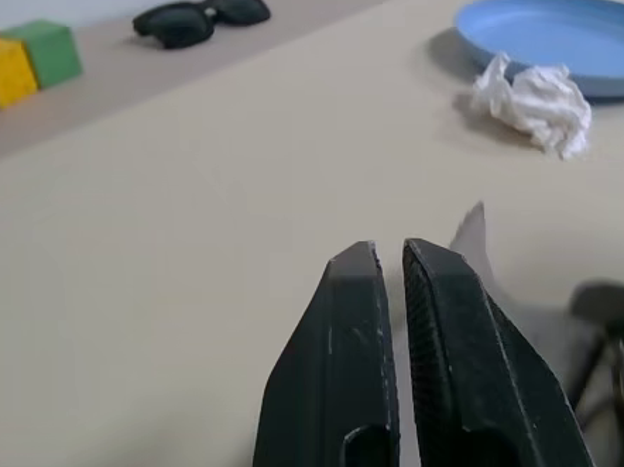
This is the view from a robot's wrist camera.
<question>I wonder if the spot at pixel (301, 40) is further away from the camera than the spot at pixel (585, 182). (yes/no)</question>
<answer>Yes</answer>
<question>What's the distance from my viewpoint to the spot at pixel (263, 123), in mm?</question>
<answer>378 millimeters</answer>
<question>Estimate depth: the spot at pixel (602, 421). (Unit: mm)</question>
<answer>185 millimeters</answer>
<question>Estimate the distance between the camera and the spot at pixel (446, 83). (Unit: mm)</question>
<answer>421 millimeters</answer>
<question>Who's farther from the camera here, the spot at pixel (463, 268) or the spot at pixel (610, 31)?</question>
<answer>The spot at pixel (610, 31)</answer>
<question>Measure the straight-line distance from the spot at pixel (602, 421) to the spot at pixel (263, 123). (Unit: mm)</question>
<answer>271 millimeters</answer>
